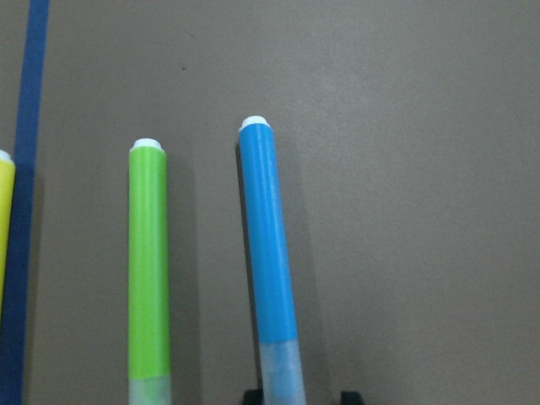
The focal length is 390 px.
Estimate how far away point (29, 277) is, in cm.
16.0
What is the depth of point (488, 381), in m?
0.159
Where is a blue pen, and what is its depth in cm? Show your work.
Pixel: (274, 305)
Opposite edges: (251, 263), (288, 259)
Apparent span = sqrt((288 - 251)^2 + (263 - 259)^2) = 37 px
True span ≈ 1.5 cm
Depth = focal length * true span / apparent span = 390 * 1.5 / 37 = 15.8 cm
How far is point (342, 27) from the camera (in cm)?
21.0
